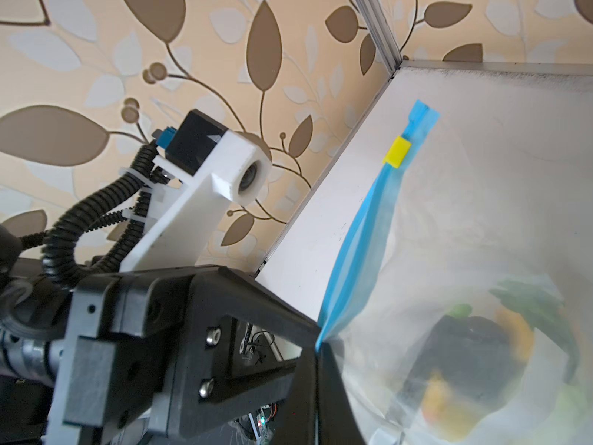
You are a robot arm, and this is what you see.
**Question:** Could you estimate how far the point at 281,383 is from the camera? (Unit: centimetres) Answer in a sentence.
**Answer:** From where the picture was taken, the point at 281,383 is about 12.4 centimetres away.

